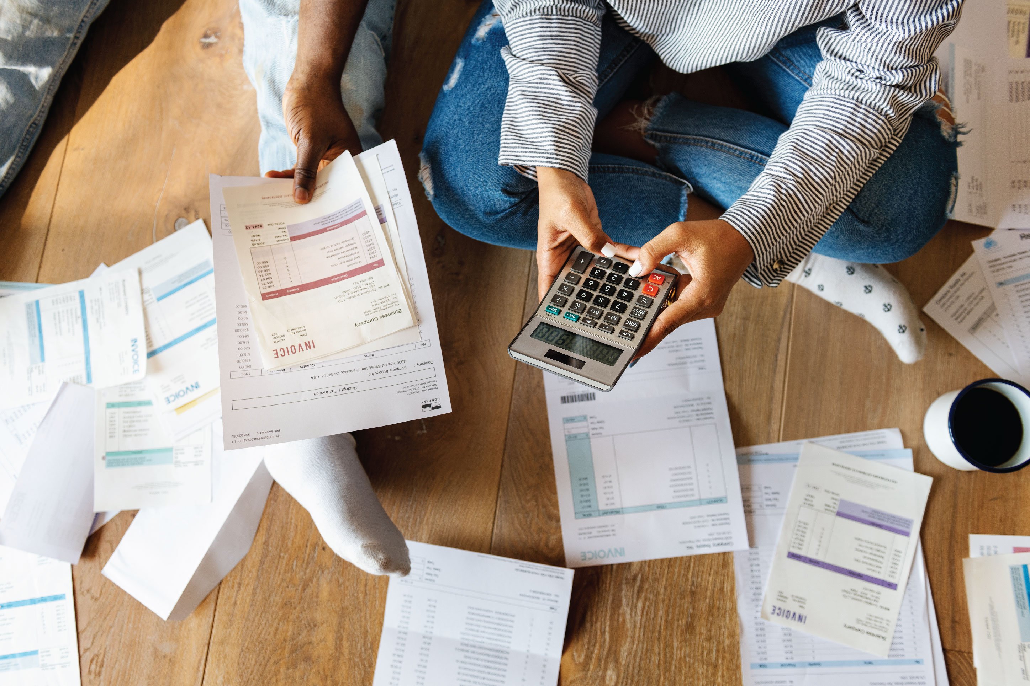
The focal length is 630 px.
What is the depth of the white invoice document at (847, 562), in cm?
74.0
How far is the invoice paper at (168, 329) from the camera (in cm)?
79.8
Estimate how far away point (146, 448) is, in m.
0.776
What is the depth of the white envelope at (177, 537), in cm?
76.2
